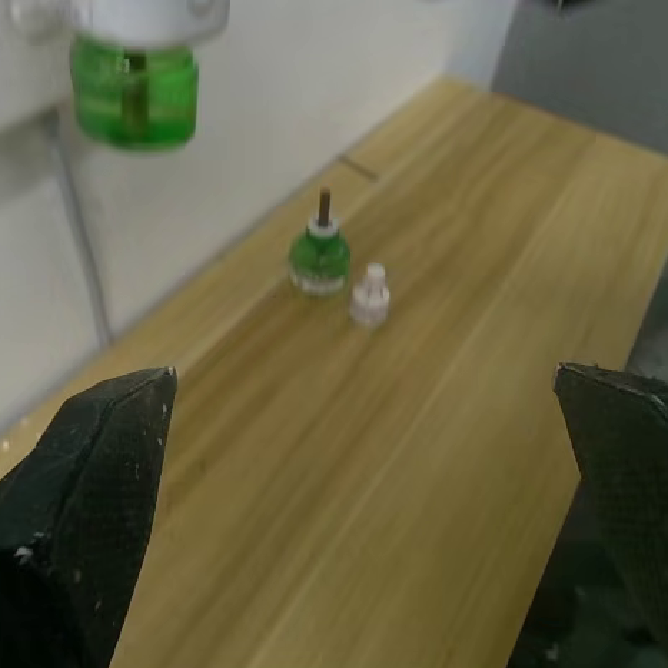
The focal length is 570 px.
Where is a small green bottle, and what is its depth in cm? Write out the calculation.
Location: (319, 253)
Endpoints: (295, 242), (345, 242)
Apparent size = 345 − 295 = 50 px
Real size ≈ 3.7 cm
Distance from the camera = focal length × real size / apparent size = 570 × 3.7 / 50 = 42.2 cm
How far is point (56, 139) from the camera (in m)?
0.27
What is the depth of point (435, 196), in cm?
51.4
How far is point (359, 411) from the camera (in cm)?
36.7
